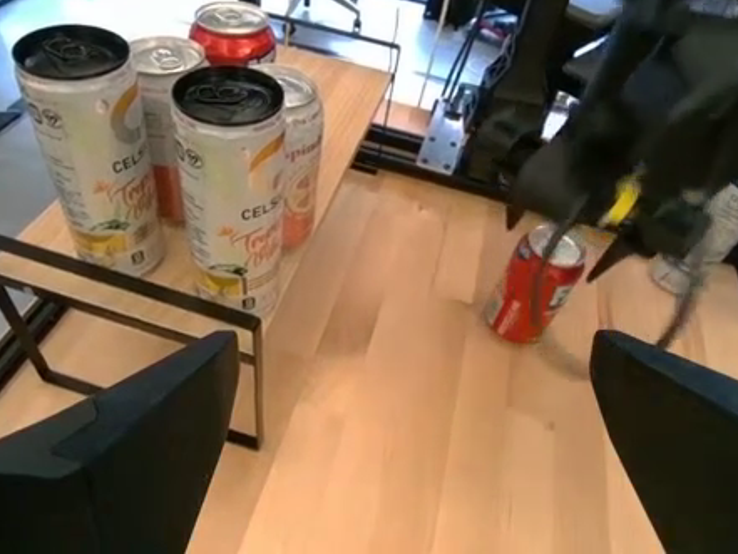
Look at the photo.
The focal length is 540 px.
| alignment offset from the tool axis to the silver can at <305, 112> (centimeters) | 4.5 left, 2.5 up |
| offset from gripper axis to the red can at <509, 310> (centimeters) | 13.6 right, 17.4 down |
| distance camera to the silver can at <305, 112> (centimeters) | 33.6 |
